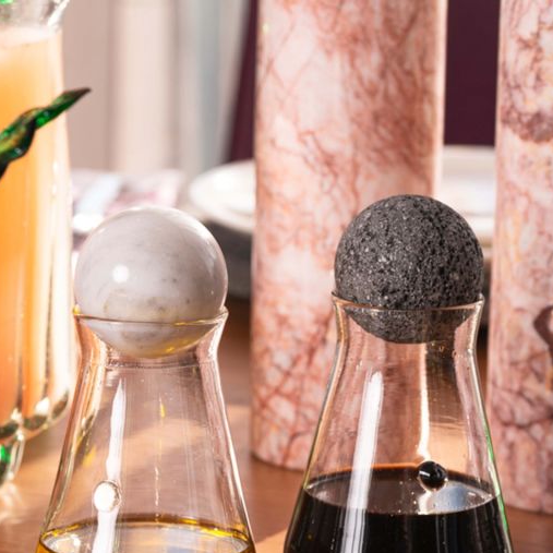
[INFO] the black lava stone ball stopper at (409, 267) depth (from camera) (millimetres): 935
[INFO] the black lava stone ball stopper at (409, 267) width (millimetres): 53
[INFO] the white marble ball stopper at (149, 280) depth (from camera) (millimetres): 910
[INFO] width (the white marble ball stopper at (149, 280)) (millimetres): 54
